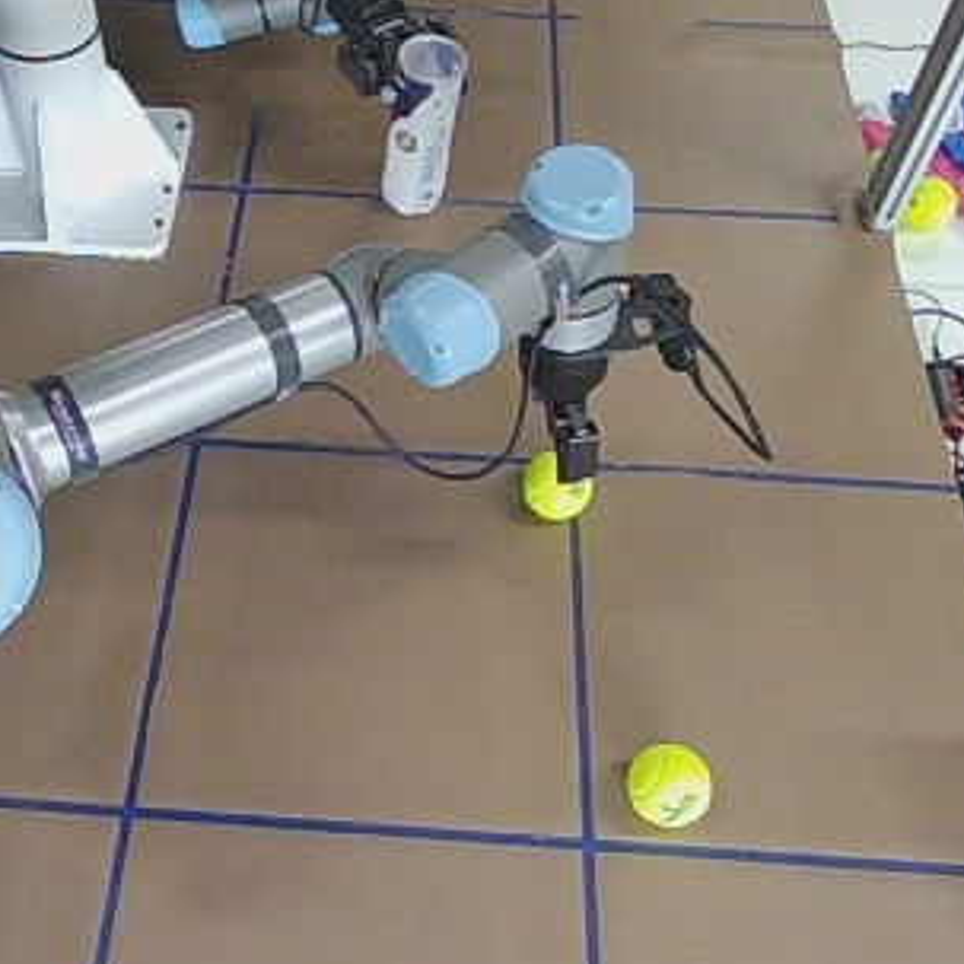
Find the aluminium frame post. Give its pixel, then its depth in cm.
(936, 97), 128.2 cm
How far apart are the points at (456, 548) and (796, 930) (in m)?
0.451
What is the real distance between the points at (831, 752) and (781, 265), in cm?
61.9
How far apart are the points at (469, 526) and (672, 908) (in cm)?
40.4
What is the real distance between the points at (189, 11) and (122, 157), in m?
0.208
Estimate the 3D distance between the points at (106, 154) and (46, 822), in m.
0.794
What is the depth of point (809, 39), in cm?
165.5
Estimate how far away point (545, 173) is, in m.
0.805
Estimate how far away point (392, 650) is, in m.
1.110
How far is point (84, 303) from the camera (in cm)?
136.7
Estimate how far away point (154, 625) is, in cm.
112.6
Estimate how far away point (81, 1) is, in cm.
124.3
